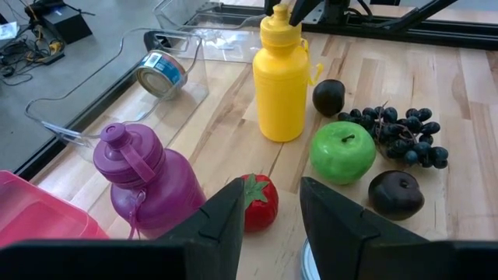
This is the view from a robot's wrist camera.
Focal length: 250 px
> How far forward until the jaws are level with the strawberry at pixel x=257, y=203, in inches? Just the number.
5.4
